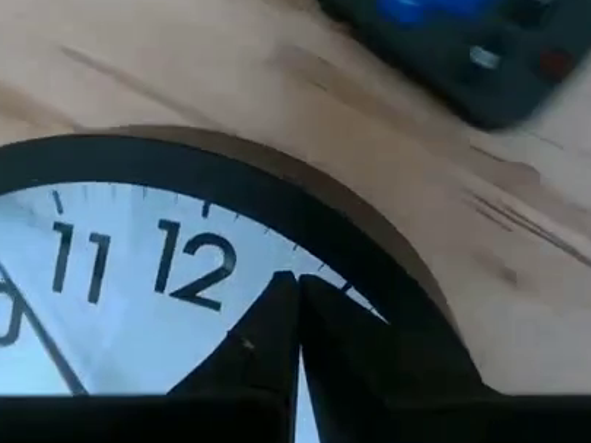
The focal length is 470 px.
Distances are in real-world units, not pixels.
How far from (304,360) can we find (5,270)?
0.087 m

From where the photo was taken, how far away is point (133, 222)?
4.72 inches

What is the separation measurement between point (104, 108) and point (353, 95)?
7.3 cm

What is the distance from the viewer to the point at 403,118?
133 millimetres

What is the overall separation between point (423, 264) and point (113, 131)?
9.8 cm

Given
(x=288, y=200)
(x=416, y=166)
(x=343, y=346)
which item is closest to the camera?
(x=343, y=346)

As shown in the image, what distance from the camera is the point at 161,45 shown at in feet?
0.431

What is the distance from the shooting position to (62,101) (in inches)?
5.36

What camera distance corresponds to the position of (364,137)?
0.134 metres

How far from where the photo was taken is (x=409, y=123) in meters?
0.133

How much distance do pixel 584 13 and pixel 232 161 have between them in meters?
0.086

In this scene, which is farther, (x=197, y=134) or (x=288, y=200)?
(x=197, y=134)

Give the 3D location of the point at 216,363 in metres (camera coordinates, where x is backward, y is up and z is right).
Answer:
(-0.064, -0.019, -0.011)

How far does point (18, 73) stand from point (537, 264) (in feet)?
0.526

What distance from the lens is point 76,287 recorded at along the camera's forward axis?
12.5 centimetres

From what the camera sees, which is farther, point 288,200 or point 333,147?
point 333,147

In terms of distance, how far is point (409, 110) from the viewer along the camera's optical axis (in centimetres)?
13.2

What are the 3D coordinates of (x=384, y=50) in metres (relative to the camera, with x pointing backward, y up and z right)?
(-0.127, 0.045, 0.023)

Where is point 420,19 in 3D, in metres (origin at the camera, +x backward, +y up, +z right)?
(-0.113, 0.047, 0.029)

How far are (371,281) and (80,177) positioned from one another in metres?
0.077

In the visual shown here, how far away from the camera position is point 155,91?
0.134 meters

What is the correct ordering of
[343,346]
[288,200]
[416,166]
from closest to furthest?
[343,346]
[288,200]
[416,166]

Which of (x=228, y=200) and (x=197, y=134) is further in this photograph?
(x=197, y=134)
